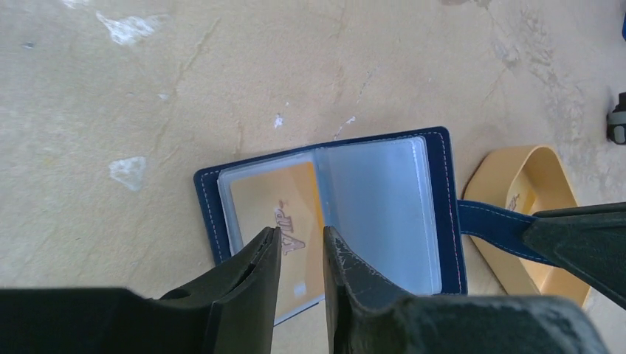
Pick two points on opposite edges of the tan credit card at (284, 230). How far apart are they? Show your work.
True size ≈ 8.8 cm
Edge pixels: (270, 172), (303, 304)
Size in pixels = √((303 - 270)² + (304 - 172)²) = 136 px
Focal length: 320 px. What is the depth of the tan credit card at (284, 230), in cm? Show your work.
Depth = focal length × true size / size in pixels = 320 × 8.8 / 136 = 20.7 cm
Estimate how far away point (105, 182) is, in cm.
15.1
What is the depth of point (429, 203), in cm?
17.2
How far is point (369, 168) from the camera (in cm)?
17.7
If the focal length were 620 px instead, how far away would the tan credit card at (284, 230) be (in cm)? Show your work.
Depth = focal length × true size / size in pixels = 620 × 8.8 / 136 = 40.1 cm
